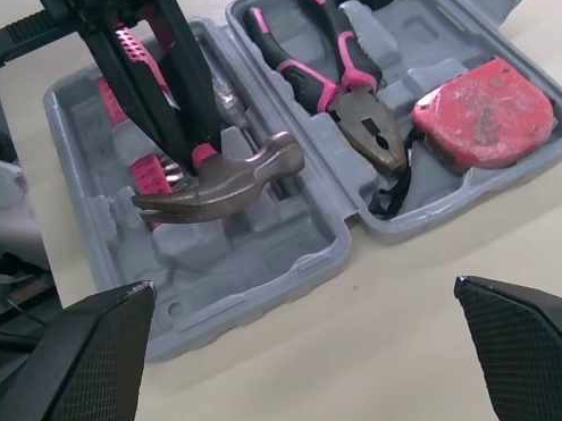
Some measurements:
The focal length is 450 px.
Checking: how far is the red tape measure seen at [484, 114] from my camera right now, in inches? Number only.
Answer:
8.7
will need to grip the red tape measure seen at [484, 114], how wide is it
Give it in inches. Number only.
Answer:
2.3
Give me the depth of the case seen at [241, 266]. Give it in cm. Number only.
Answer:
21.8
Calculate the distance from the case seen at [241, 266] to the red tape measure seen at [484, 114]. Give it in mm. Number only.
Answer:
141
